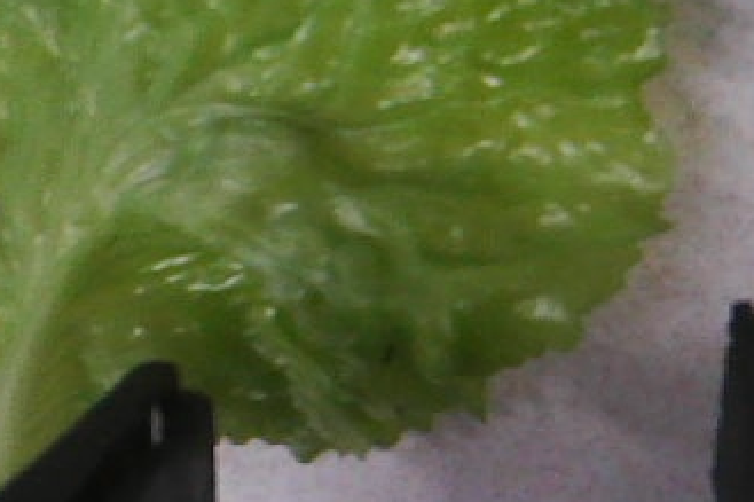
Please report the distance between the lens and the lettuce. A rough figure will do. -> 15 cm or so.
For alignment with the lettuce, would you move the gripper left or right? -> Hmm, left.
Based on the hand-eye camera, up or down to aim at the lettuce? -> Head up to aim at the lettuce.
